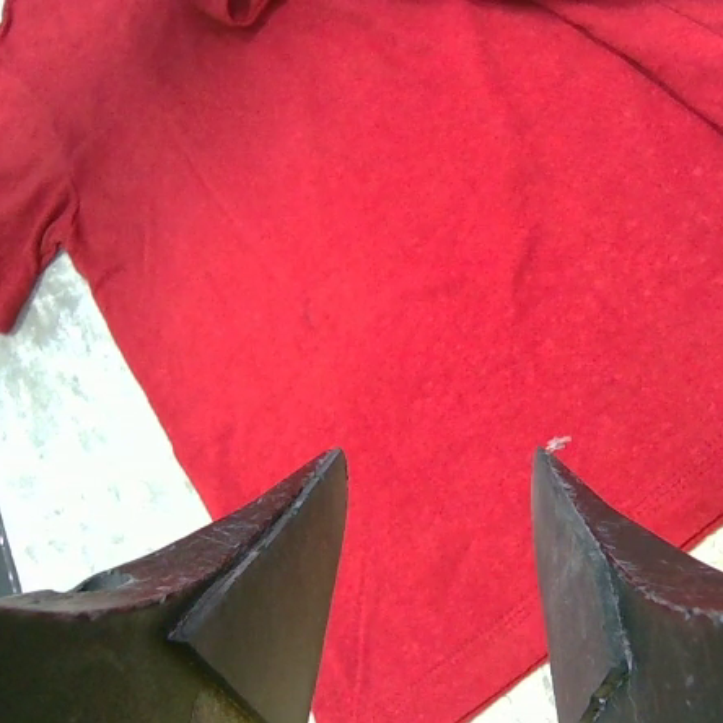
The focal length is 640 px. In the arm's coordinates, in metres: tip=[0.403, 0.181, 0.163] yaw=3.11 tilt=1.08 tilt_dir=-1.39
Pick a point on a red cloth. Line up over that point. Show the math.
Red cloth: pixel (433, 236)
Going straight down, the gripper lands at: (576, 478)
Offset right in the image ≈ -0.070 m
Offset up in the image ≈ 0.123 m
Image right, in the arm's axes = (cos(yaw), sin(yaw)) = (cos(3.11), sin(3.11)) = (-1.000, 0.032)
Image up, in the arm's axes = (-sin(yaw), cos(yaw)) = (-0.032, -1.000)
Move = offset right × image right + offset up × image up = -0.070 × (-1.000, 0.032) + 0.123 × (-0.032, -1.000) = (0.066, -0.125) m
New position = tip + move = (0.403, 0.181) + (0.066, -0.125) = (0.469, 0.056) m
Length of the move = √(0.066² + (-0.125)²) = 0.141 m
Already lined up (within 0.02 m)? 0.141 ≥ 0.02, so no
